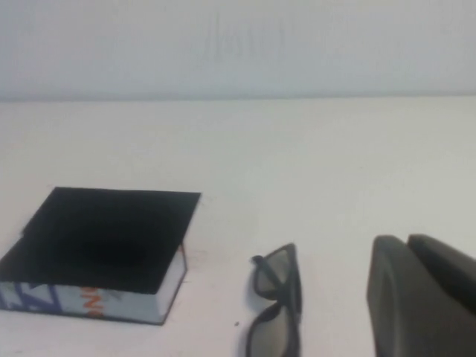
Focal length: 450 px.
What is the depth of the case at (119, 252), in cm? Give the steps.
Real size ≈ 16.5 cm
Edge pixels: (16, 243), (185, 259)
Size in the image = sqrt((185 - 16)^2 + (259 - 243)^2) = 170 px
Depth = focal length * real size / size in the image = 450 * 16.5 / 170 = 43.7 cm
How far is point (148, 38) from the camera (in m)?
0.72
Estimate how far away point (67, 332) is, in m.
0.40
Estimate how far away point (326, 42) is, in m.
0.69
